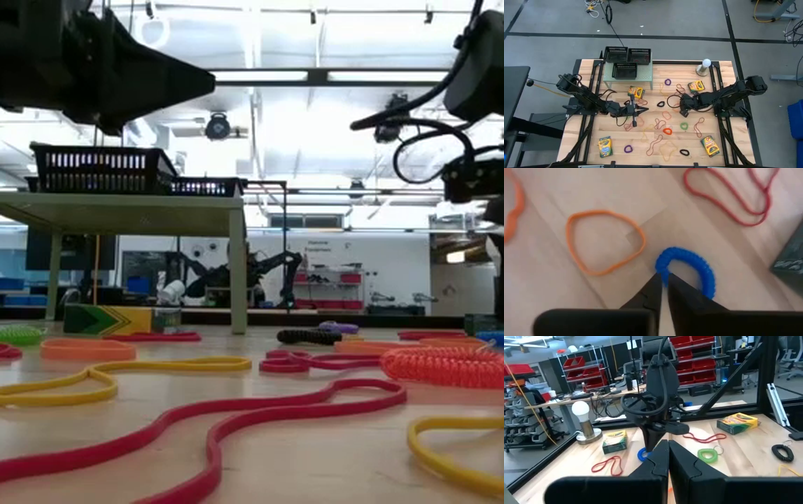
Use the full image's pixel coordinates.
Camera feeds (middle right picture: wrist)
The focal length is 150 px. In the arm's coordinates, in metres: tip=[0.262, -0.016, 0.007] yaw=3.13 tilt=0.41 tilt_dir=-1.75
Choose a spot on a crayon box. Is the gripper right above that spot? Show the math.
Crayon box: pixel (791, 259)
Where the gripper would land: (662, 276)
Gap right in the image ≈ 0.111 m
Gap up in the image ≈ 0.014 m
Image right, in the arm's axes = (cos(yaw), sin(yaw)) = (cos(3.13), sin(3.13)) = (-1.000, 0.012)
Image up, in the arm's axes = (-sin(yaw), cos(yaw)) = (-0.012, -1.000)
Move = gap right * image right + gap up * image up = 0.111 * (-1.000, 0.012) + 0.014 * (-0.012, -1.000) = (-0.111, -0.013) m
New position = tip + move = (0.262, -0.016) + (-0.111, -0.013) = (0.151, -0.029) m
Distance to move = sqrt((-0.111)^2 + (-0.013)^2) = 0.112 m
Lined up (within 0.02 m)? 0.112 >= 0.02, so no
